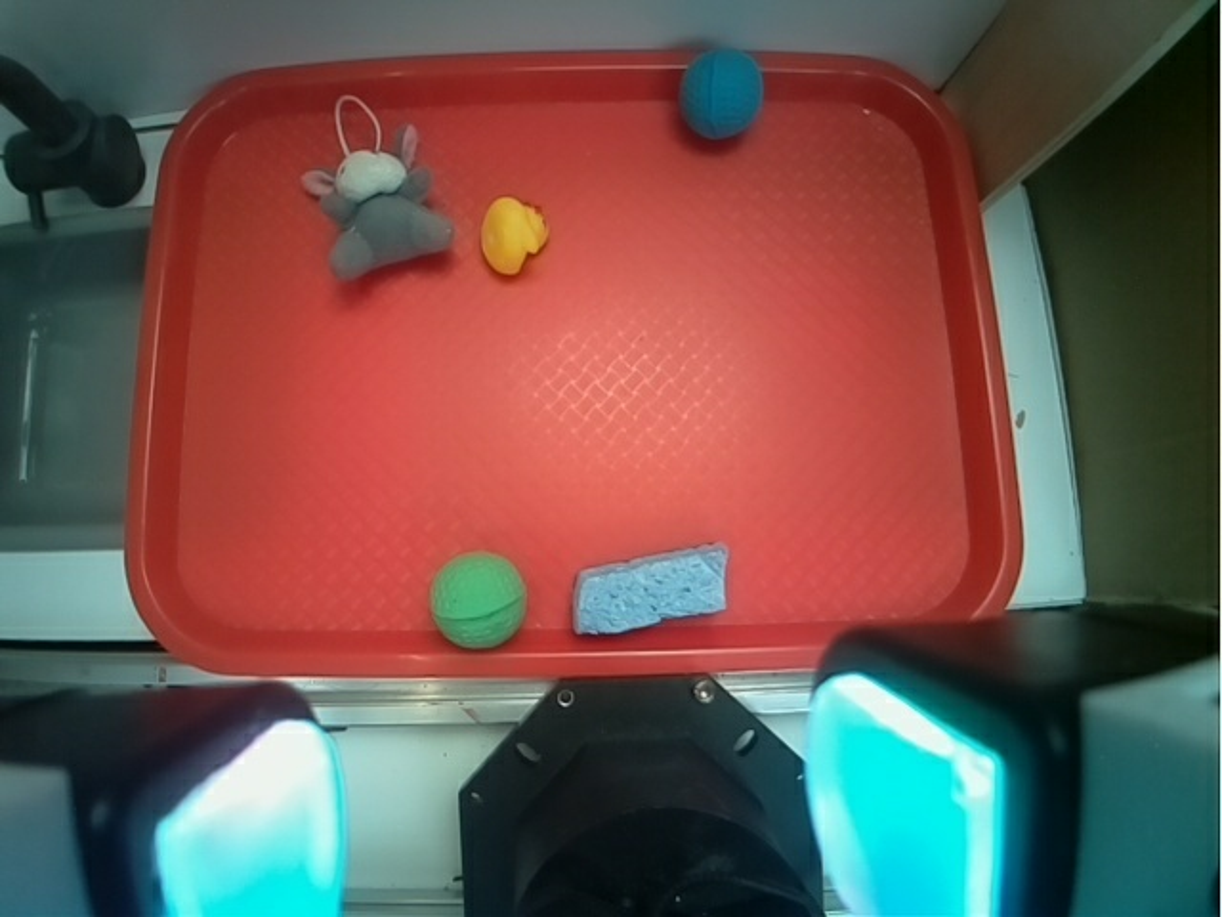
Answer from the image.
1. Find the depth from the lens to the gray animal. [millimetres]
About 274 mm
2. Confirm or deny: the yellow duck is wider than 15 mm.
Yes
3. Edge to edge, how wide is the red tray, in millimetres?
About 413 mm
